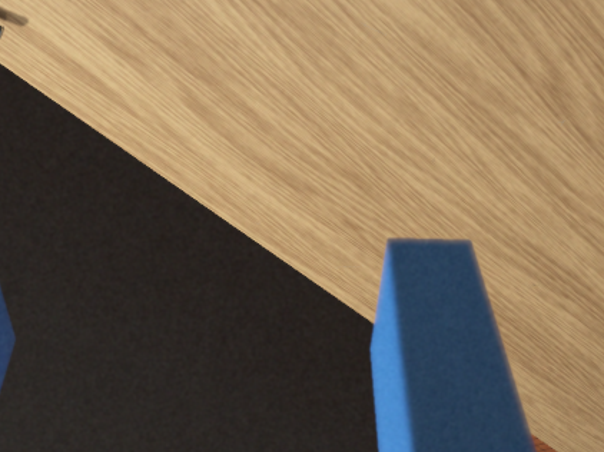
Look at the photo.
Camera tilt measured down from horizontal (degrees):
37
